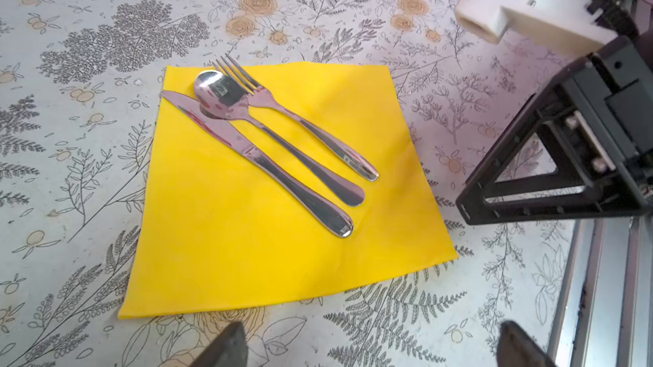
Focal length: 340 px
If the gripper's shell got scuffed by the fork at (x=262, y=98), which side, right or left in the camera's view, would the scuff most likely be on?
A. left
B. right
A
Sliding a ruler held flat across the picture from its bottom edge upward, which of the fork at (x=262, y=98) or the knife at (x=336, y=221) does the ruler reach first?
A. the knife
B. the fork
A
